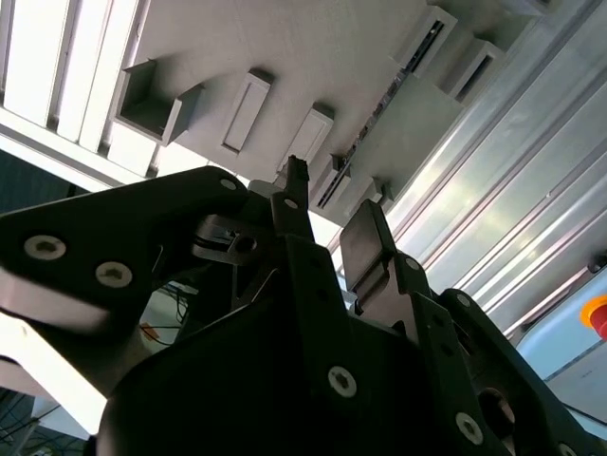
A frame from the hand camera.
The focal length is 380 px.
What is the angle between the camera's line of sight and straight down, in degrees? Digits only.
32
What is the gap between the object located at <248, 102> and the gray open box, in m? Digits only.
0.022
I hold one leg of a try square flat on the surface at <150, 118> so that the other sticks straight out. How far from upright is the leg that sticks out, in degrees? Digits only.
87
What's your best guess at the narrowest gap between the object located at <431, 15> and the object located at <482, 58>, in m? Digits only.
0.018
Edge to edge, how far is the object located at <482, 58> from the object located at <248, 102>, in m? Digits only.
0.107
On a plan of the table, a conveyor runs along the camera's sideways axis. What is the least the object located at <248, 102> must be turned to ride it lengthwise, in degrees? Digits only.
62
